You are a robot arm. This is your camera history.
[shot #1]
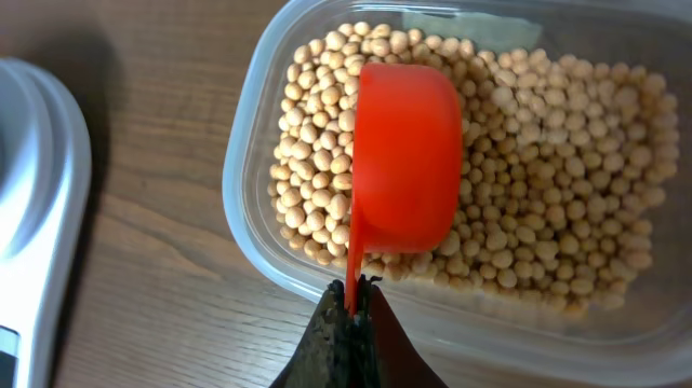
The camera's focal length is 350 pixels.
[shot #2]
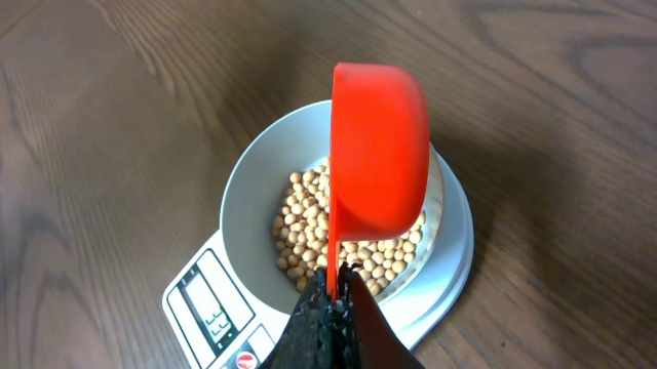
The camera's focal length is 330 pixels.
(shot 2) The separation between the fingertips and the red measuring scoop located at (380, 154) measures two inches.
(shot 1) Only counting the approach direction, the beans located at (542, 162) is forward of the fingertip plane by two inches.
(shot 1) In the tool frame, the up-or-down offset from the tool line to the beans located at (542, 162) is one inch up.
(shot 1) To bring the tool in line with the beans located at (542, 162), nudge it right.
